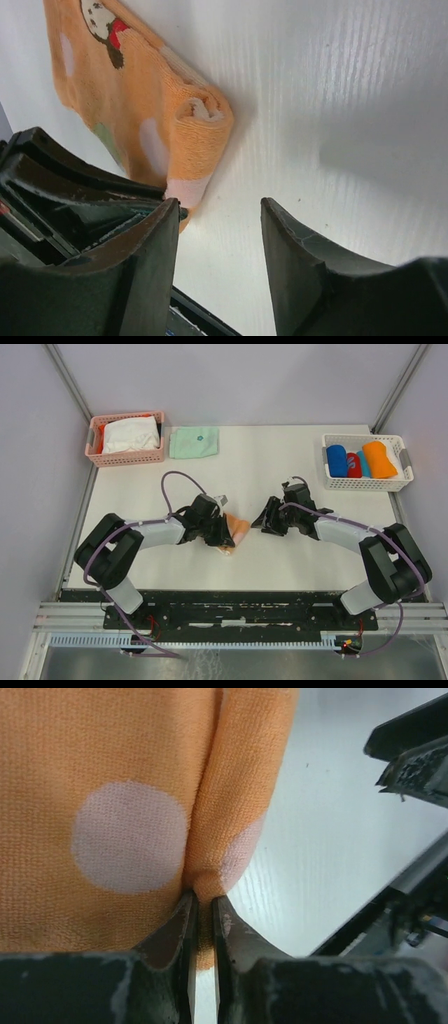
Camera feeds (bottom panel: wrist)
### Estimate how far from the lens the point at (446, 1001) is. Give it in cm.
Around 3.4 centimetres.

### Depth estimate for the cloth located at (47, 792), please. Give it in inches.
3.7 inches, roughly.

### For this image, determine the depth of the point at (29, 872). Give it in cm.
Its depth is about 9.8 centimetres.

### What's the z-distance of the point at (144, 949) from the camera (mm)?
That's 78 millimetres.

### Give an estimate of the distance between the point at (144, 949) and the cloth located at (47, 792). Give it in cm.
Straight line: 6.0 centimetres.

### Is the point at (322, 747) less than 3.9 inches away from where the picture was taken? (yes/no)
No.

